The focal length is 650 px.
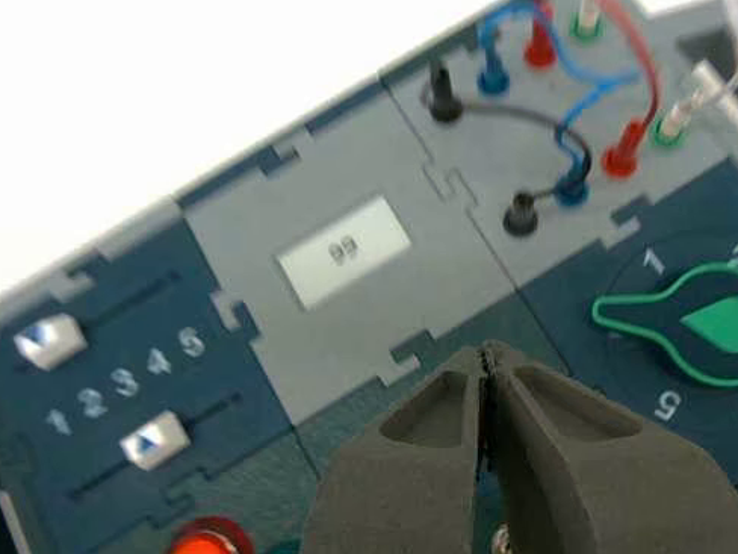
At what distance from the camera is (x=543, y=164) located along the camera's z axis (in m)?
0.232

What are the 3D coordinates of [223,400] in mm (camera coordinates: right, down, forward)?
(-51, 44, 237)

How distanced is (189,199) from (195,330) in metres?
0.052

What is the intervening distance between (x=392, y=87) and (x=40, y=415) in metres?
0.179

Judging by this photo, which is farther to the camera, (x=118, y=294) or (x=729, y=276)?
(x=118, y=294)

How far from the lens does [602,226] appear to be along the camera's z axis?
22.3cm

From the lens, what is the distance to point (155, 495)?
0.770ft

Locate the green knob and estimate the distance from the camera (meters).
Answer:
[702, 324], 0.192 meters

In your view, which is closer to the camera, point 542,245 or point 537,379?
point 537,379

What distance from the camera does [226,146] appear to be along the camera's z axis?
0.362m

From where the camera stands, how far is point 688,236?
0.216 meters

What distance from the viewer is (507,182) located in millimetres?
233

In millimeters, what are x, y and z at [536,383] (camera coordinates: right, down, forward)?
(24, 15, 92)

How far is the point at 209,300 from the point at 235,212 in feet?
0.113

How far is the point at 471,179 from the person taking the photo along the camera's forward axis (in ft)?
0.776

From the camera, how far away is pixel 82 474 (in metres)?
0.242

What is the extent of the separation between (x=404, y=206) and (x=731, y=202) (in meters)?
0.118
